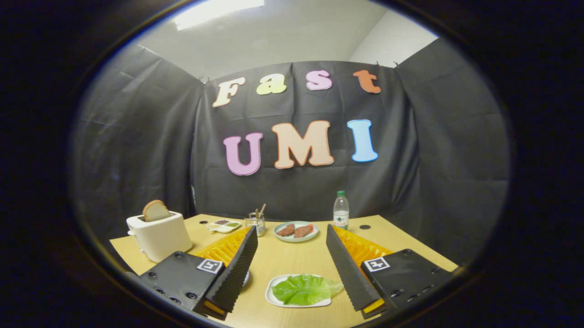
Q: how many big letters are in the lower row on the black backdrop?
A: There are three letters in the lower row.
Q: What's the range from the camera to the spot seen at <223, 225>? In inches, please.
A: 26.4 in
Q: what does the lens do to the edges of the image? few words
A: Fisheye view, black around the edges
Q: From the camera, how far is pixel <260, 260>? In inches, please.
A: 15.7 in
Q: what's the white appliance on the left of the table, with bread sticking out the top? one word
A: Toaster
